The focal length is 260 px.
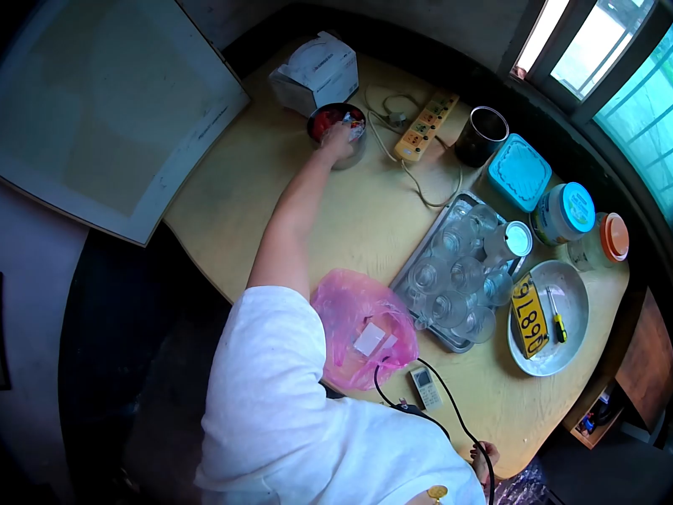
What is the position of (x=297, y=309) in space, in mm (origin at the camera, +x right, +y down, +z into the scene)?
(-35, 51, 228)

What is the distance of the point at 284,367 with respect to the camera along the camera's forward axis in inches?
6.62

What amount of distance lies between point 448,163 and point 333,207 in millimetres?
330

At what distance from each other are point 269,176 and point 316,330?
0.533m

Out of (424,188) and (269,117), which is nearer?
(424,188)

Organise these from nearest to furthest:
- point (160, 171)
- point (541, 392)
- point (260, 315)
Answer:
point (260, 315) → point (541, 392) → point (160, 171)

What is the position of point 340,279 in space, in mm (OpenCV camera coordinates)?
(8, 57, 556)

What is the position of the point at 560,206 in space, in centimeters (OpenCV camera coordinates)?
(49.2, -10.1, 40.6)

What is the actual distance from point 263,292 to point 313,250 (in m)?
0.393

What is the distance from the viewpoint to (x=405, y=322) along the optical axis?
0.500 m

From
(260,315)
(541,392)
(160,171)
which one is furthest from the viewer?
(160,171)

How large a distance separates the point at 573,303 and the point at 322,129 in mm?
814

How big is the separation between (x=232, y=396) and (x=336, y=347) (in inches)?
12.82

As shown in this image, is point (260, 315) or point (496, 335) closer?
point (260, 315)

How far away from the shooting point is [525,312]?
1.612ft

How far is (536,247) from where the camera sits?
1.790 ft

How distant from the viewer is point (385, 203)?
61.8 centimetres

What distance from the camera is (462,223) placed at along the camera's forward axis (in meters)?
0.531

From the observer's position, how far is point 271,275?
0.271m

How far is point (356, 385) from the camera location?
0.473m

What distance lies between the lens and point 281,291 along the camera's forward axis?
235 mm

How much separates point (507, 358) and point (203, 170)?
998 mm

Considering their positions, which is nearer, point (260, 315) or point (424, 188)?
point (260, 315)
